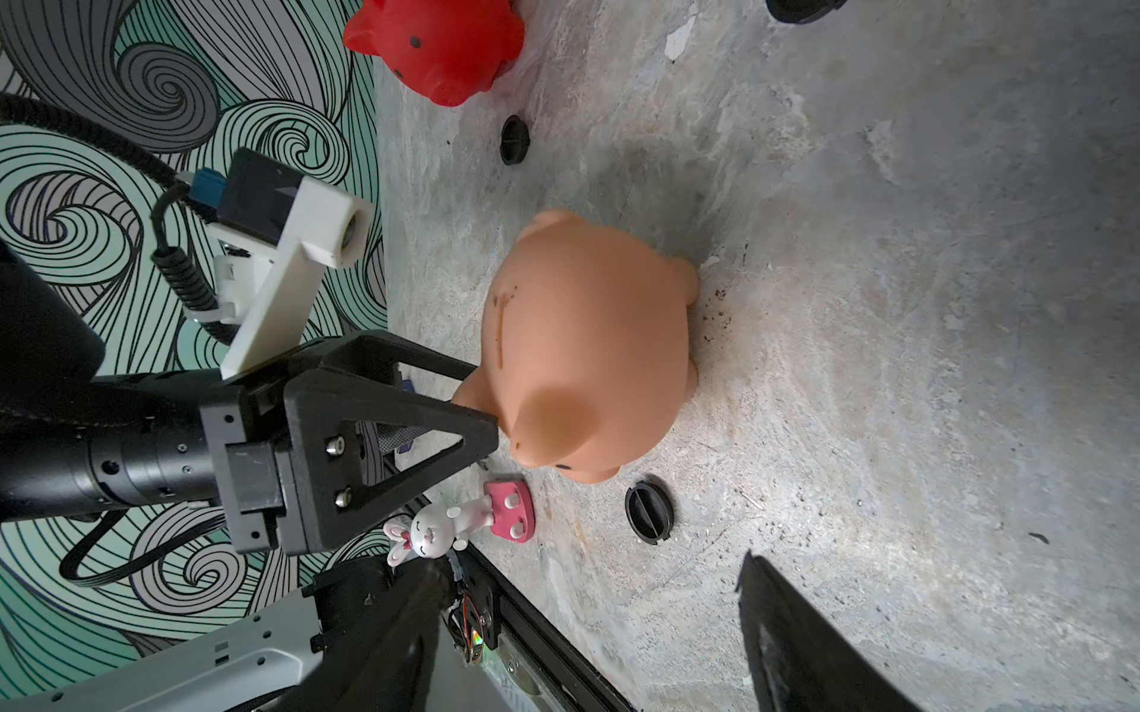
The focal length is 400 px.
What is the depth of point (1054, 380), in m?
0.128
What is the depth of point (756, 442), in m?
0.199
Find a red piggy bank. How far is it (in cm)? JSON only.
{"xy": [445, 45], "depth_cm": 28.1}
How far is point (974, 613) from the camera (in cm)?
14.5
